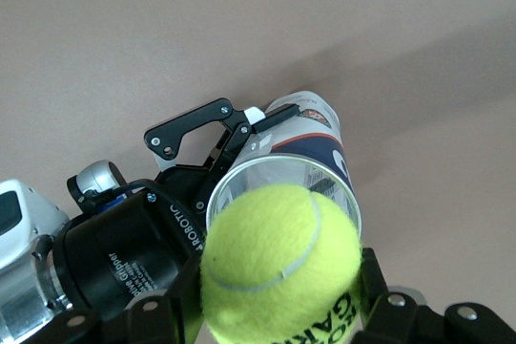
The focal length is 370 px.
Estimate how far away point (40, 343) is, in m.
0.09
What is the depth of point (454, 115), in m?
0.37
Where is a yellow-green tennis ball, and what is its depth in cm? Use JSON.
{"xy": [281, 267], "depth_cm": 12.0}
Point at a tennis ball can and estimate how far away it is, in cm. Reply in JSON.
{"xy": [296, 156], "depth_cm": 17.6}
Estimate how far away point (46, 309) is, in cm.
17.7
